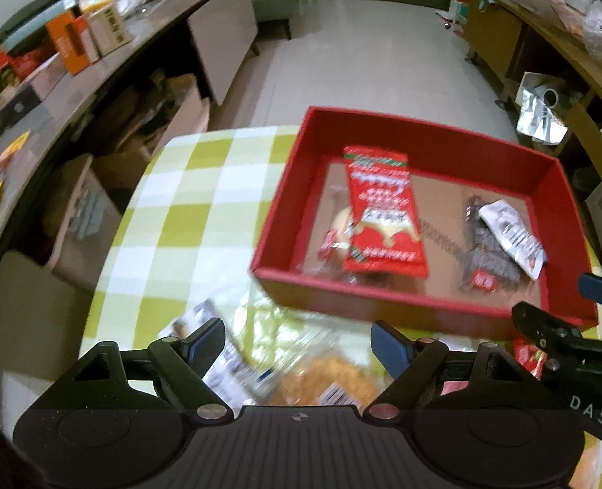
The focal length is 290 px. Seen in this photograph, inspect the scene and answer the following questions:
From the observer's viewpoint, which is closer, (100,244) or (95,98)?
(95,98)

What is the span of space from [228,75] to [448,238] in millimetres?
736

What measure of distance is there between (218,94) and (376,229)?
638 millimetres

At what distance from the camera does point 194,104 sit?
568mm

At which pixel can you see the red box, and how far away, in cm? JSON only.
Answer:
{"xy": [429, 303], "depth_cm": 16.5}

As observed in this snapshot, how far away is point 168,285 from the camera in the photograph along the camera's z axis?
0.26 meters

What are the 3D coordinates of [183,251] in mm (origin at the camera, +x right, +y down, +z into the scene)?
(-118, 6, 280)

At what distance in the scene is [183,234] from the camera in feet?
0.95

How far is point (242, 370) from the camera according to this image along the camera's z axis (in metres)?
0.21

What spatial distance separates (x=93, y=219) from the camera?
32.8cm

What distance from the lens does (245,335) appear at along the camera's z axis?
234 mm

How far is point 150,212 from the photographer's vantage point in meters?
0.31

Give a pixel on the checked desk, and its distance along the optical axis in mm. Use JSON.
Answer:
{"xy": [176, 213], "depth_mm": 305}

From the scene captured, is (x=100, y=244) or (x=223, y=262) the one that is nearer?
(x=223, y=262)

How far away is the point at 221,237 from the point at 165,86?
0.45 m

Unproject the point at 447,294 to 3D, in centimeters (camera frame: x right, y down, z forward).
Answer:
(12.7, 4.2, 23.0)

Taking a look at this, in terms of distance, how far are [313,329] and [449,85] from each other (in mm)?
1032

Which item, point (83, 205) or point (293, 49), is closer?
point (83, 205)

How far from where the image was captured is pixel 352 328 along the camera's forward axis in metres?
0.23
